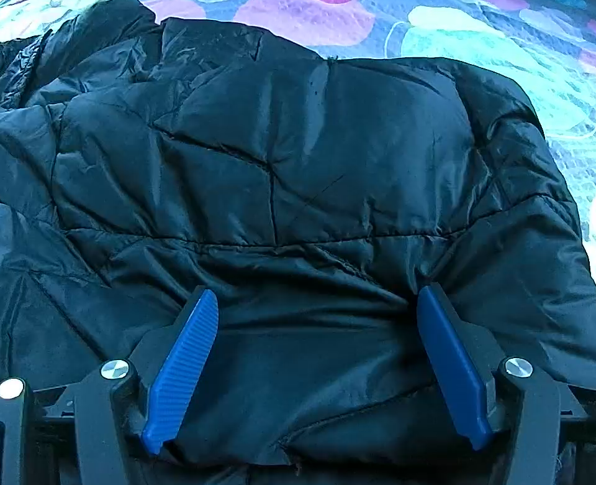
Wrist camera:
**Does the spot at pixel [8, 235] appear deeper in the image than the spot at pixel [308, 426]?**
Yes

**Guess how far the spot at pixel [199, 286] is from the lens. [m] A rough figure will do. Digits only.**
0.11

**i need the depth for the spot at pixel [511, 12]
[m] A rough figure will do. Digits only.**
0.31

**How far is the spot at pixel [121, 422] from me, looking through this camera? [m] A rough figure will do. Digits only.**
0.06

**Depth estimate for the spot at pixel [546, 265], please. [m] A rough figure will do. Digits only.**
0.10

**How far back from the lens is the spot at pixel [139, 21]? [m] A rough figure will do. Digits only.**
0.21

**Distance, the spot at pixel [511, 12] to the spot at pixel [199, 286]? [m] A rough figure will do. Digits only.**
0.41

